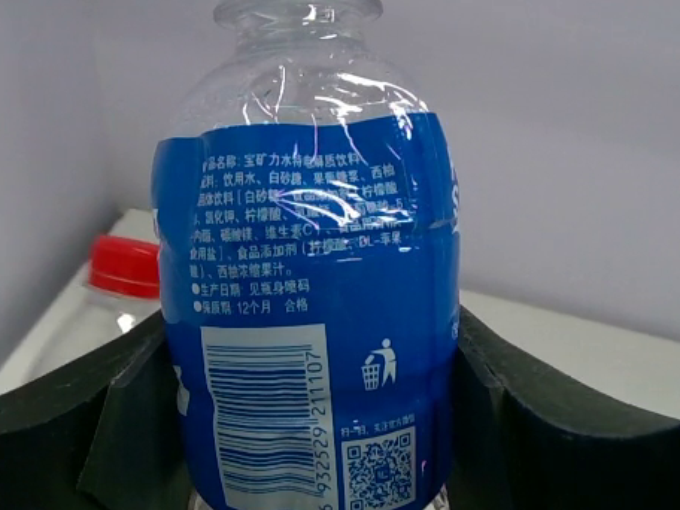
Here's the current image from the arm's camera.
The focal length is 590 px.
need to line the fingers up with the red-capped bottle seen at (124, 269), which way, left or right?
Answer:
With the gripper as reference, the red-capped bottle seen at (124, 269) sits to the left.
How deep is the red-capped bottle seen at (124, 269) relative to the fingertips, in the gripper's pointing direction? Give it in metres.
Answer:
The approach-axis offset between the TCP and the red-capped bottle seen at (124, 269) is 0.047 metres.
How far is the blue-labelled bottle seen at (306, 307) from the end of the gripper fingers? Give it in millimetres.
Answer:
The straight-line distance between the gripper tips and the blue-labelled bottle seen at (306, 307) is 59 millimetres.
